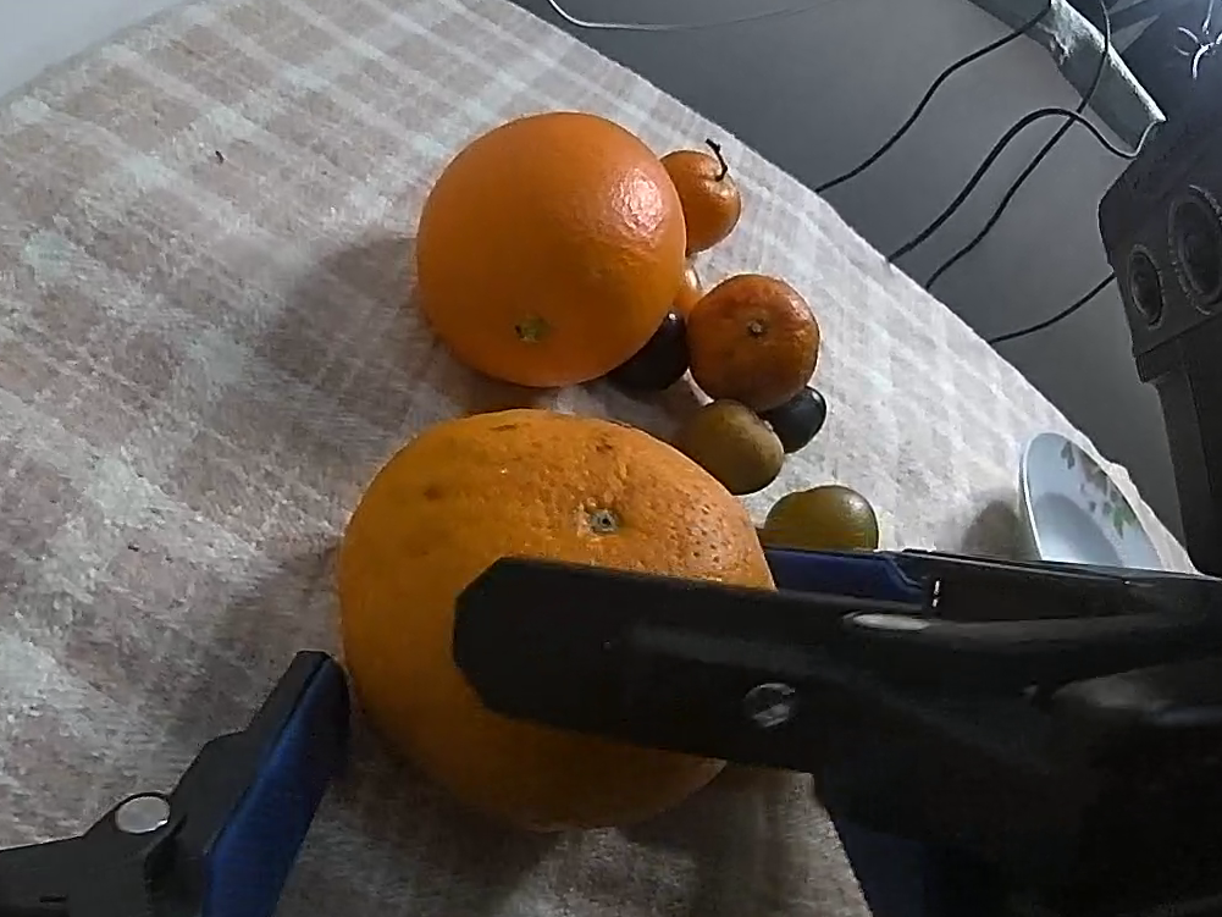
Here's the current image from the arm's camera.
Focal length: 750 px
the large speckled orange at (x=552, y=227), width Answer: 6.1 centimeters.
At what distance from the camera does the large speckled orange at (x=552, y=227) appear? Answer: 14.7 centimeters.
